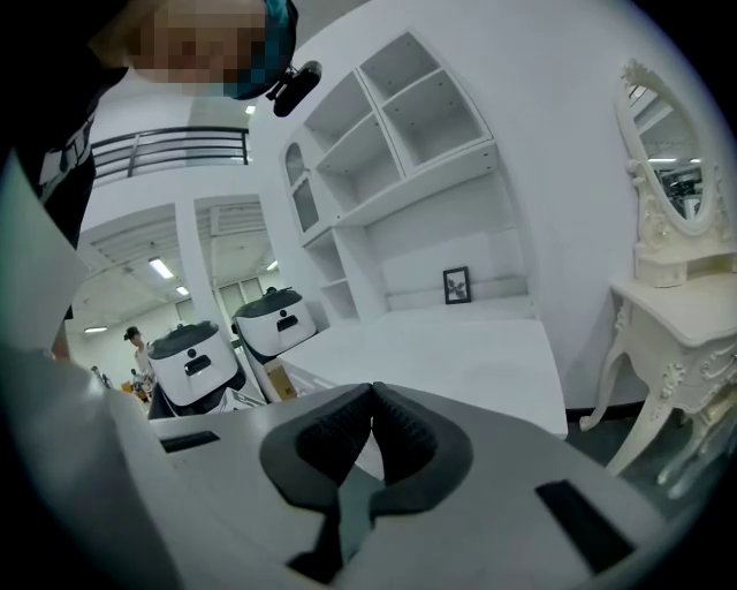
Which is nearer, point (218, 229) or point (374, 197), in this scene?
point (374, 197)

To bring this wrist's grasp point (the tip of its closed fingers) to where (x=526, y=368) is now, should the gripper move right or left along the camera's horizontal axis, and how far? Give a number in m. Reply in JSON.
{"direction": "right", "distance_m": 0.332}

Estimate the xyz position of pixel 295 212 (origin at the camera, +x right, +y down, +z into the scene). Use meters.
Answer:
(-0.454, -0.501, 0.940)

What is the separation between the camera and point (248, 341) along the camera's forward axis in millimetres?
1145

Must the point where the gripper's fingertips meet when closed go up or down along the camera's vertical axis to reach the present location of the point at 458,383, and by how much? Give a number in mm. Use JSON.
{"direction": "down", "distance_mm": 131}

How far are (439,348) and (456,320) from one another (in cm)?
18.3

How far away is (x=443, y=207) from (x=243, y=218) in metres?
3.15

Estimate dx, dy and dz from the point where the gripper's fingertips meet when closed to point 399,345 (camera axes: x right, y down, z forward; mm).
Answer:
(103, 117, 480)

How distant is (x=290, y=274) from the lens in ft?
5.74

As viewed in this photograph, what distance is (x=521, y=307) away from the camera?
1.657ft

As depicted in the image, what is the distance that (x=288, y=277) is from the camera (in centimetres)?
180.9

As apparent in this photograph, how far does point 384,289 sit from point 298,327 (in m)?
0.78

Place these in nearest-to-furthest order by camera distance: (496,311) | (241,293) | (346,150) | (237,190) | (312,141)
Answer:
(496,311) → (346,150) → (312,141) → (237,190) → (241,293)

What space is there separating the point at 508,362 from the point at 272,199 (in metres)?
2.24

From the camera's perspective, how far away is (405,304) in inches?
37.39

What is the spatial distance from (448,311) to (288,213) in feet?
5.17

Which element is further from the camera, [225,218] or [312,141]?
[225,218]

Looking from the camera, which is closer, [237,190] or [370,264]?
[370,264]

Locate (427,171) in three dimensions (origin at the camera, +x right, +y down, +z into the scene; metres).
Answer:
(0.179, -0.395, 0.469)

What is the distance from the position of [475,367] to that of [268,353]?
1.28m

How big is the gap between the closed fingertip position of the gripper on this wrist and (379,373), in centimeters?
38.4

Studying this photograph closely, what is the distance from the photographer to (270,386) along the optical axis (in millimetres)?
1122

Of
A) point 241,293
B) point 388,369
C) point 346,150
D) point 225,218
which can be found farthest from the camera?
point 241,293

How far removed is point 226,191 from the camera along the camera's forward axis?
157.6 centimetres

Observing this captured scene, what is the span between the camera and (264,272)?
4.71m

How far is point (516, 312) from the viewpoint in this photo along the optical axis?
1.604 ft

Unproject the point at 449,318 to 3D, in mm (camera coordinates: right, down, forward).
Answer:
(305, 88, 643)
